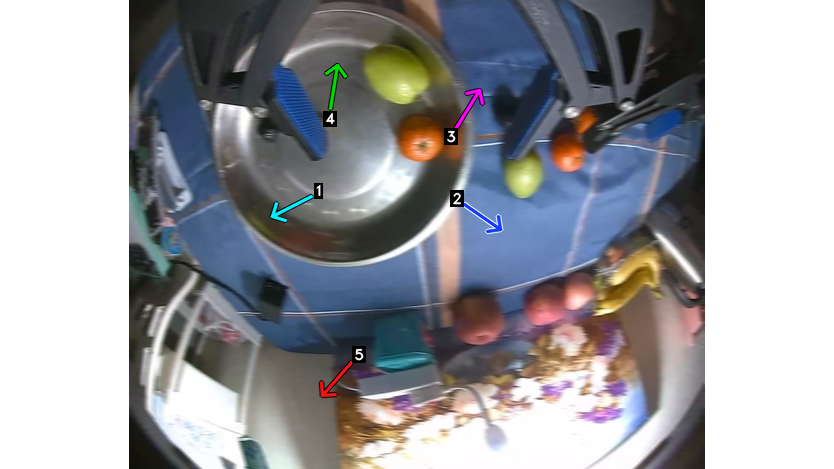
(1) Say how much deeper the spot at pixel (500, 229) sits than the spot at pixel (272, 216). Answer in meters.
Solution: about 0.050 meters
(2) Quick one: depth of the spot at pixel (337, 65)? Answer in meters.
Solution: about 0.139 meters
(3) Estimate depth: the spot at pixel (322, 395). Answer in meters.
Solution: about 0.328 meters
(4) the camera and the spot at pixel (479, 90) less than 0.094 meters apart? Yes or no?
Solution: no
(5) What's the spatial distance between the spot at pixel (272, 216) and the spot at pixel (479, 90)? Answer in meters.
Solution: about 0.231 meters
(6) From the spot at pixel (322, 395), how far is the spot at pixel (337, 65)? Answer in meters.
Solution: about 0.551 meters
